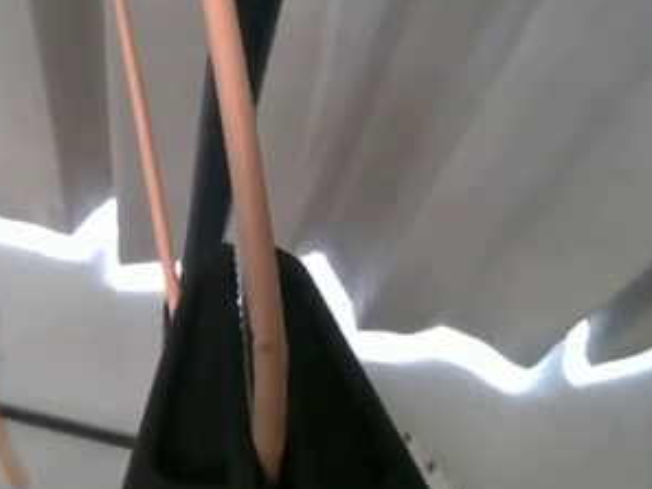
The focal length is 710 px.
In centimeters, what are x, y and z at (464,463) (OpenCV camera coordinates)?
(21.2, 34.5, 115.4)

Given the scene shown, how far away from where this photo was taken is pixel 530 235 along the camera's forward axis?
39.06 inches

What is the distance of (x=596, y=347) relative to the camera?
1.26 metres

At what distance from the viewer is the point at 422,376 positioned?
3.934 feet

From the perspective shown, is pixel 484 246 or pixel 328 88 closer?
pixel 328 88

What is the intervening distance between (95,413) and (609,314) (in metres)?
0.83

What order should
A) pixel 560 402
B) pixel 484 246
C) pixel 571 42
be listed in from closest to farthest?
pixel 571 42
pixel 484 246
pixel 560 402

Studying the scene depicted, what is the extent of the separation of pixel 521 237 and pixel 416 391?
1.071 feet

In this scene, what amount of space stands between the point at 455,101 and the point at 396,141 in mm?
93

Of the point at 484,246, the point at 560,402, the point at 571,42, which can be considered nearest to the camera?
the point at 571,42

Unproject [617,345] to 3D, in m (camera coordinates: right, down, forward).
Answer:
(0.465, 0.167, 1.256)

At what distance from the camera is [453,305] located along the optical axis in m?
1.16

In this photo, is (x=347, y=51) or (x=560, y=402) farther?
(x=560, y=402)

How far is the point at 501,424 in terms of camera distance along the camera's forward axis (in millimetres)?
1193

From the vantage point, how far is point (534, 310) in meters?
1.13

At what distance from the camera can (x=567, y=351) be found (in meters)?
1.28

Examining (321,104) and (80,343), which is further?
(80,343)

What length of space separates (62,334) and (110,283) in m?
0.12

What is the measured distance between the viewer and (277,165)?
3.053 ft

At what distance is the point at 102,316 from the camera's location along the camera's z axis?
1.12 meters

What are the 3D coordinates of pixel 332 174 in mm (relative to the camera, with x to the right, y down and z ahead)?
(5, -90, 949)

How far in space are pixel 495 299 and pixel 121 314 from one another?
1.897 ft

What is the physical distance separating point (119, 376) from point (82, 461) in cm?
14.6
